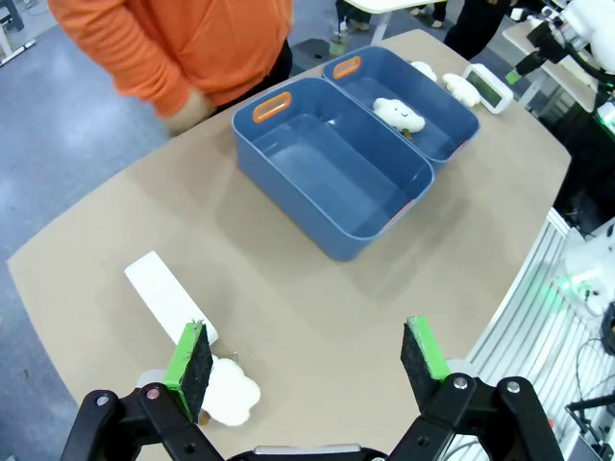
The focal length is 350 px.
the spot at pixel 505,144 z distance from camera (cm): 72
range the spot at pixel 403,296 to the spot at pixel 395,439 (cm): 21
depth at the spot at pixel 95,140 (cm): 146
